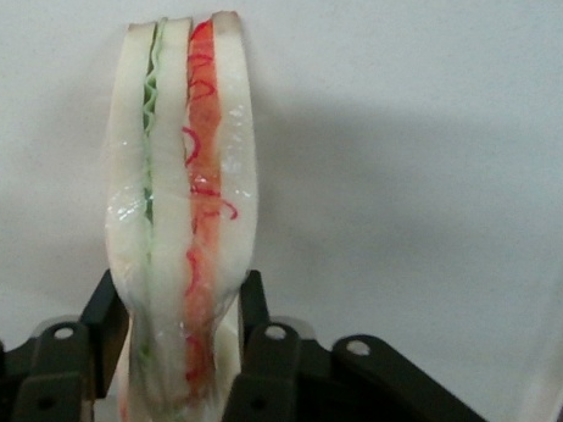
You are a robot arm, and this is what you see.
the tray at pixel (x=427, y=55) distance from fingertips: 14 cm.
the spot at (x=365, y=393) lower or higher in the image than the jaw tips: Lower.
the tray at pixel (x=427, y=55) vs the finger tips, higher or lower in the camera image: Higher.
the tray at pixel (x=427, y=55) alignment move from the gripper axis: 10 cm right, then 8 cm up.
